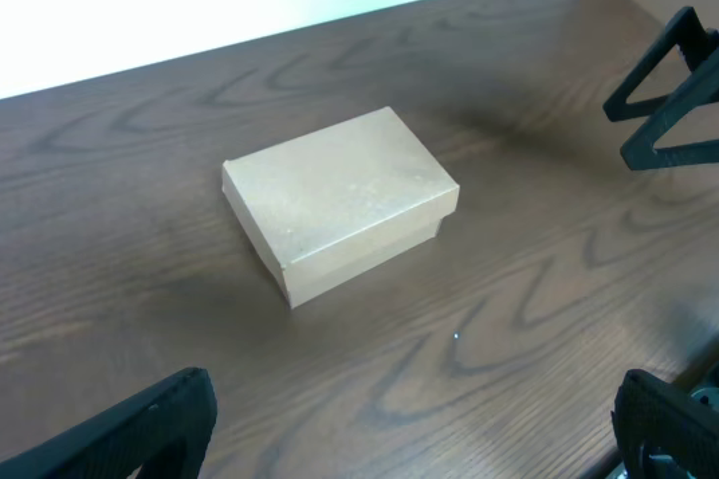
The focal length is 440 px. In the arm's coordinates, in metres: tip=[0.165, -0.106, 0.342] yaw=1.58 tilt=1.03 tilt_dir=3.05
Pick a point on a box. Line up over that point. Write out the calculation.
Box: at (344, 195)
Going straight down, the gripper lands: below the image
Offset right in the image ≈ -0.025 m
Offset up in the image ≈ 0.238 m
Image right, in the arm's axes = (cos(yaw), sin(yaw)) = (cos(1.58), sin(1.58)) = (-0.009, 1.000)
Image up, in the arm's axes = (-sin(yaw), cos(yaw)) = (-1.000, -0.009)
Move = offset right × image right + offset up × image up = -0.025 × (-0.009, 1.000) + 0.238 × (-1.000, -0.009) = (-0.238, -0.027) m
New position = tip + move = (0.165, -0.106) + (-0.238, -0.027) = (-0.073, -0.133) m
Length of the move = √((-0.238)² + (-0.027)²) = 0.240 m
Lined up before the move (within 0.02 m)? 0.240 ≥ 0.02, so no
